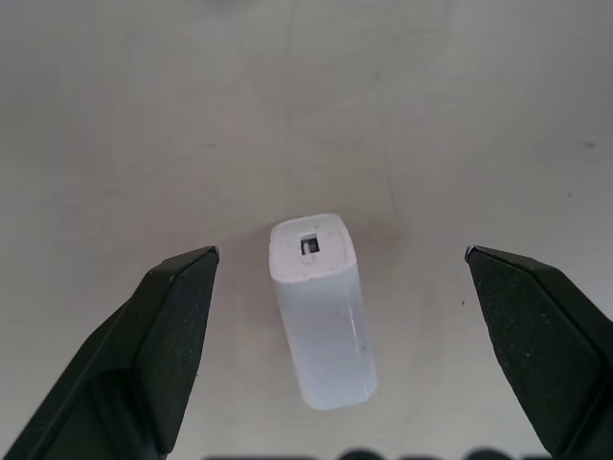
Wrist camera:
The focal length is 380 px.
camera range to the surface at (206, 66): 3.8 inches.
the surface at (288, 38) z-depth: 3.7 inches.
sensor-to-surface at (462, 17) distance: 3.9 inches.
